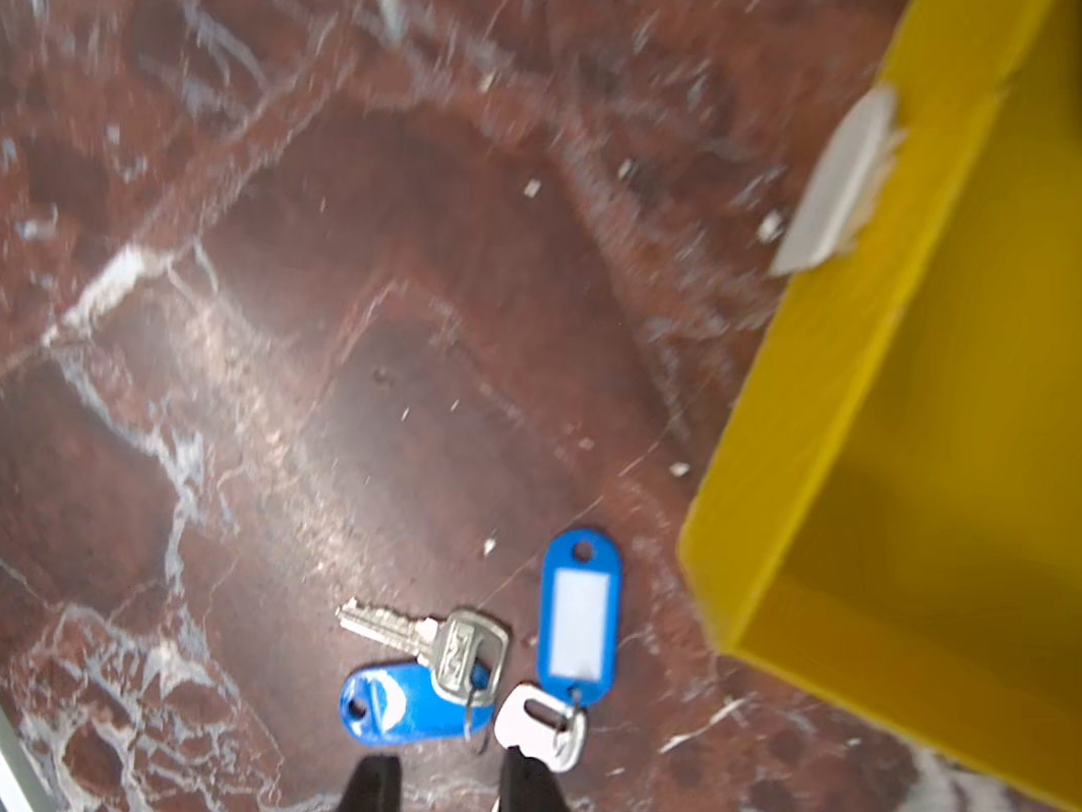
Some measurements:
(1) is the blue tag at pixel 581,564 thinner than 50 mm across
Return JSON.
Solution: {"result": true}
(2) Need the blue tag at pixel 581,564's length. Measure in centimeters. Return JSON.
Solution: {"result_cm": 4.9}
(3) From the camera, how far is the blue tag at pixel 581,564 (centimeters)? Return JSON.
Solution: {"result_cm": 19.9}
